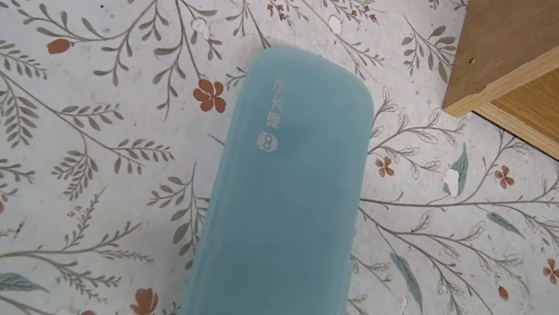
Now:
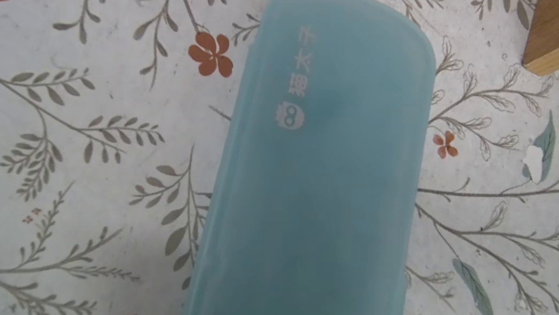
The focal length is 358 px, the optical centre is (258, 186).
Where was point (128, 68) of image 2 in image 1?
[148, 104]
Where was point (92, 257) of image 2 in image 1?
[118, 243]
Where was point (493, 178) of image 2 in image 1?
[421, 193]
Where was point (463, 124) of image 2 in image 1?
[398, 151]
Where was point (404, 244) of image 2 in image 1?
[353, 239]
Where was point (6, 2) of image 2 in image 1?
[59, 55]
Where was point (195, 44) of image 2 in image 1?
[198, 88]
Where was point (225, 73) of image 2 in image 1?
[220, 110]
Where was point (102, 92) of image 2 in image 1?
[128, 121]
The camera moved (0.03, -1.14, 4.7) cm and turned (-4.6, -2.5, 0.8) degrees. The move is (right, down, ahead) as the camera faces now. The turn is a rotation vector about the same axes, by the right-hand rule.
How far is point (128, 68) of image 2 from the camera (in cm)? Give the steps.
Match in image 1: (148, 104)
Lens distortion: small, but non-square pixels can throw off triangulation
Depth ≈ 14.0 cm
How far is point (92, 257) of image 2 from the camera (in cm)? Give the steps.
Match in image 1: (118, 243)
Lens distortion: small
Without the rotation = (118, 243) rotated by (4.6, 2.5, -0.8) degrees = (138, 215)
Shift in x = 138 − 92 = 46 px
Pixels from centre = 138 − 258 = -120 px
Depth = (focal length × move right − pixels from centre × move ahead) / shift = (358 × 0.03 − (-120) × 4.7) / 46 = (10.74 − (-564)) / 46 = 574.74 / 46 = 12.5 cm
